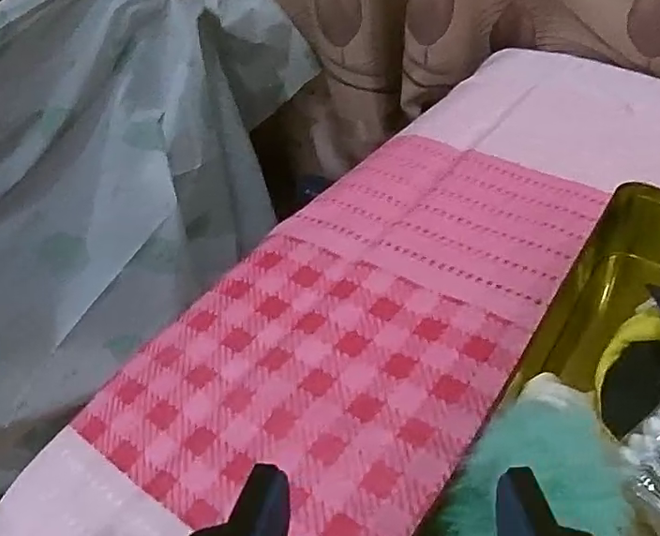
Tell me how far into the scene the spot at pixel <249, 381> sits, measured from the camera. 25.6cm
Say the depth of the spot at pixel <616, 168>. 34.5cm
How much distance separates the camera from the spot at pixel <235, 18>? 70.3cm
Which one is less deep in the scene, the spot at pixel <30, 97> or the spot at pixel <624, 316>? the spot at pixel <624, 316>
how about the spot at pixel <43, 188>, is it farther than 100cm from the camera no
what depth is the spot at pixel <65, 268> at 63.7cm
